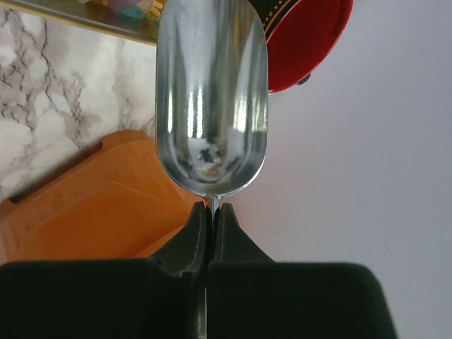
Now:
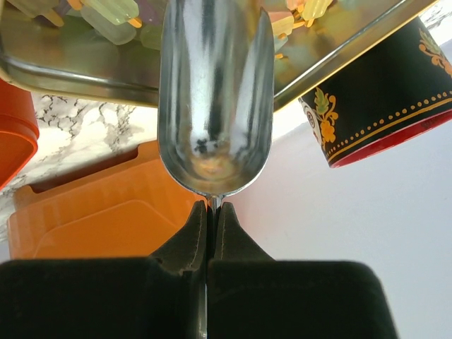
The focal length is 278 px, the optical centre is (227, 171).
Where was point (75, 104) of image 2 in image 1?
[20, 89]
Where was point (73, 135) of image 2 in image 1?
[32, 129]
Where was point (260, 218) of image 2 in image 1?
[251, 205]
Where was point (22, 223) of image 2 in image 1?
[4, 232]
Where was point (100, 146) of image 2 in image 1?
[64, 142]
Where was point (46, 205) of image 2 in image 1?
[25, 210]
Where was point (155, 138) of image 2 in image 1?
[115, 129]
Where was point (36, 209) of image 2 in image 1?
[16, 216]
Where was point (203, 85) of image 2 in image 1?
moved
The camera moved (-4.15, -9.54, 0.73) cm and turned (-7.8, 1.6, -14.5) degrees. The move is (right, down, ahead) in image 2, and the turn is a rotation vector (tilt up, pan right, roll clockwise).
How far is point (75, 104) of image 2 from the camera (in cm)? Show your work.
Match in image 1: (20, 89)
Lens distortion: small
Without the rotation = (20, 89) rotated by (7.8, -1.6, 14.5) degrees = (28, -12)
Shift in y = -12 - 104 = -116 px
Pixels from centre = -12 - 171 = -183 px
Depth = (focal length × move down - pixels from centre × move ahead) / shift = (278 × (-9.54) - (-183) × 0.73) / (-116) = (-2652.12 - (-133.59)) / (-116) = -2518.53 / (-116) = 21.7 cm
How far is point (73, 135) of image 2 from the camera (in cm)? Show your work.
Match in image 1: (32, 129)
Lens distortion: small
Without the rotation = (32, 129) rotated by (7.8, -1.6, 14.5) degrees = (34, 36)
Shift in y = 36 - 135 = -99 px
Pixels from centre = 36 - 171 = -135 px
Depth = (focal length × move down - pixels from centre × move ahead) / shift = (278 × (-9.54) - (-135) × 0.73) / (-99) = (-2652.12 - (-98.55)) / (-99) = -2553.57 / (-99) = 25.8 cm
